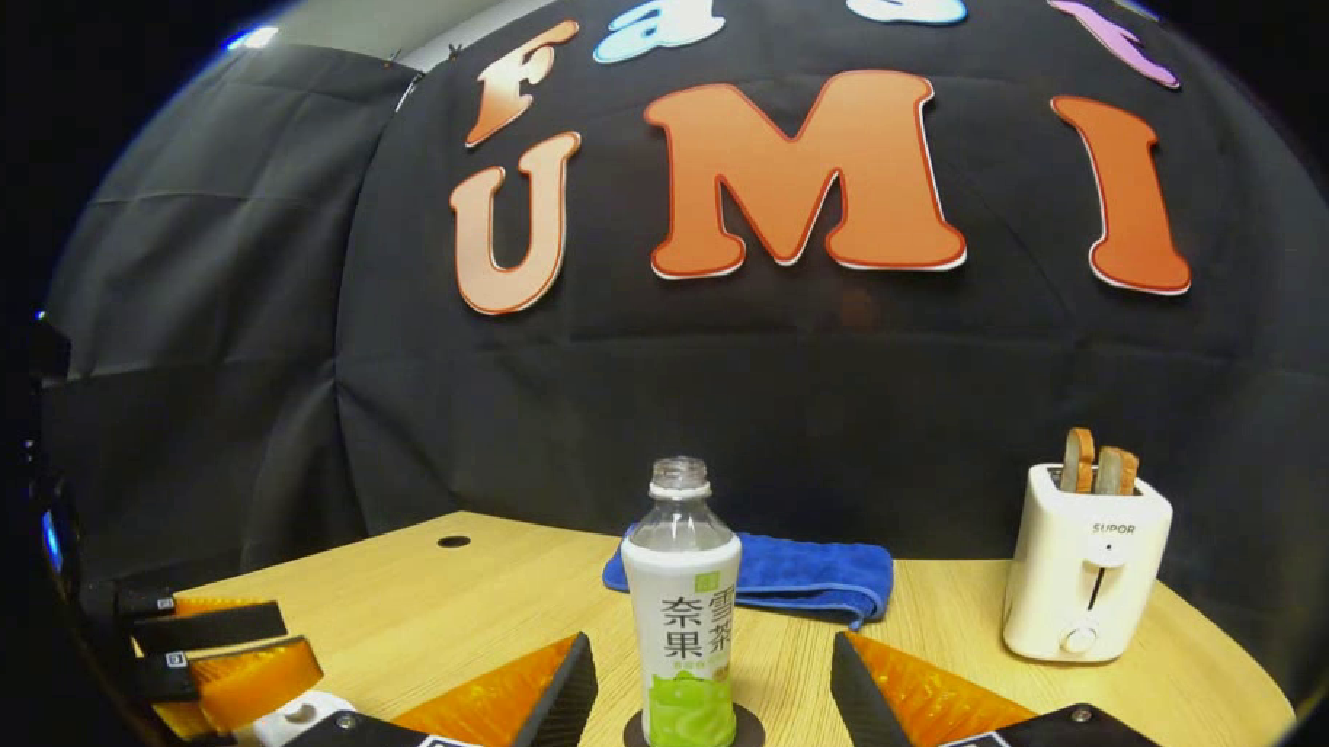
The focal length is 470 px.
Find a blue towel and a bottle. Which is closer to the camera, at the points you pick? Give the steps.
Blue towel: pixel (803, 577), depth ≈ 43.3 cm
Bottle: pixel (681, 551), depth ≈ 20.0 cm
Compare the depths: 20.0 < 43.3
Closer to the camera: bottle
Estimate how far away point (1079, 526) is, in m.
0.256
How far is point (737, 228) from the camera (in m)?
0.492
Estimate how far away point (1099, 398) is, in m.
0.368
